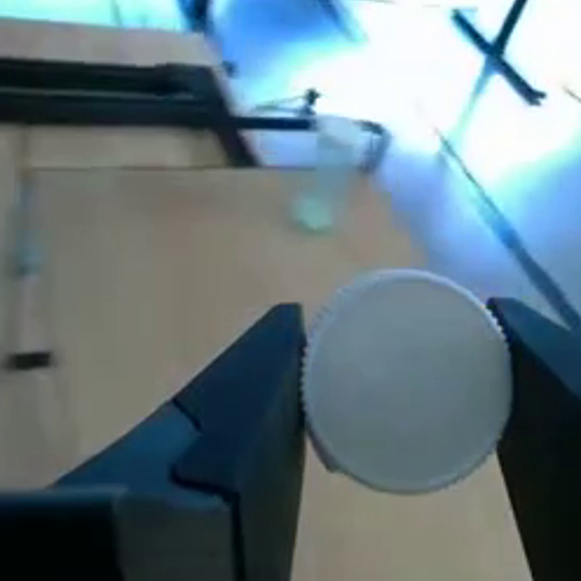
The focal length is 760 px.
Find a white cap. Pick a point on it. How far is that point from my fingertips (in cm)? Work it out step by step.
Where the fingertips would meet: at (404, 331), depth ≈ 10.9 cm
White cap: at (406, 380), depth ≈ 9.1 cm
Forward = object depth − fingertip depth = 9.1 − 10.9 = -1.8 cm
Right of the fingertips ≈ -0.1 cm
Down from the fingertips ≈ 0.3 cm
Total distance = √(forward² + right² + down²) = √((-1.8)² + (-0.1)² + 0.3²) = 1.8 cm
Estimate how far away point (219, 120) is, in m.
0.710
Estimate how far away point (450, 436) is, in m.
0.090
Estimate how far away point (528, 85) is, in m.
3.189
